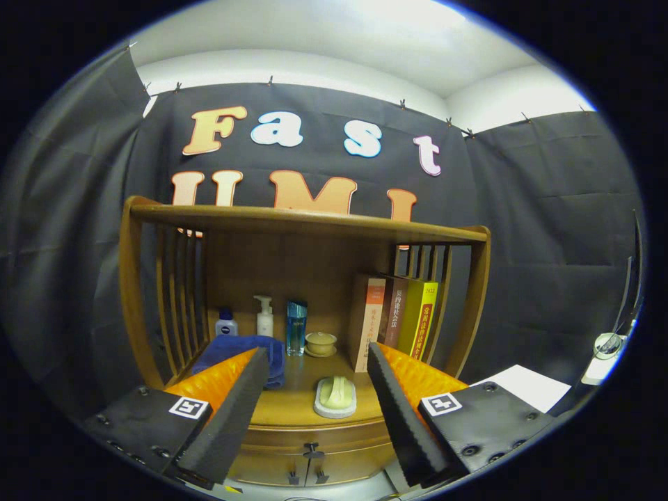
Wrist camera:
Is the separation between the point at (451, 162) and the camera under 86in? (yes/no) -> Yes
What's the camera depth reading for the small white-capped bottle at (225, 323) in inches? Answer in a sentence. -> The depth is 20.7in.
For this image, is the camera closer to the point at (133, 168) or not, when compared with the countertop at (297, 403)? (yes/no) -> No
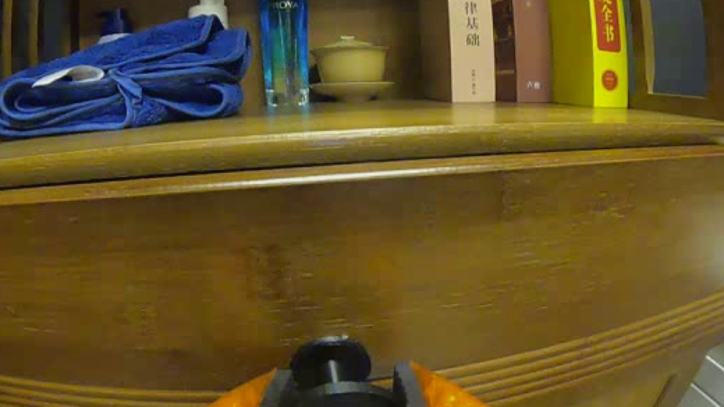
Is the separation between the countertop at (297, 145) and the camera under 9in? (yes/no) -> Yes
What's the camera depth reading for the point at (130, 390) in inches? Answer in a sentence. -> The depth is 5.9in.
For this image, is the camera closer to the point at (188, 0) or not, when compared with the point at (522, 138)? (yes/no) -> No
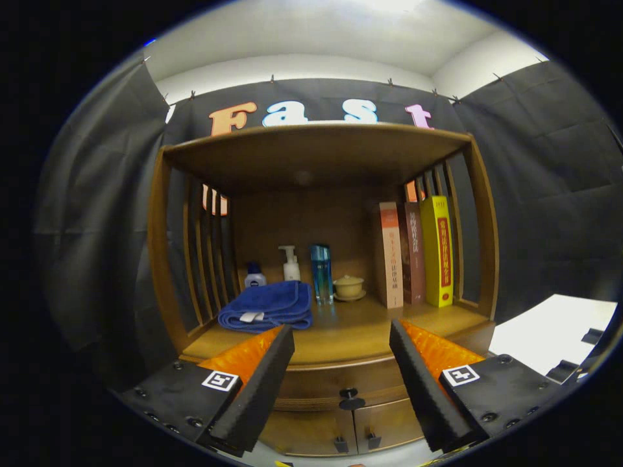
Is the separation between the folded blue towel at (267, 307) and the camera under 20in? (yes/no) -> Yes
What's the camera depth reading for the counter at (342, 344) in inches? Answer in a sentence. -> The depth is 11.7in.
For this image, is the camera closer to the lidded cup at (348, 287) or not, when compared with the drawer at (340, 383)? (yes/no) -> No
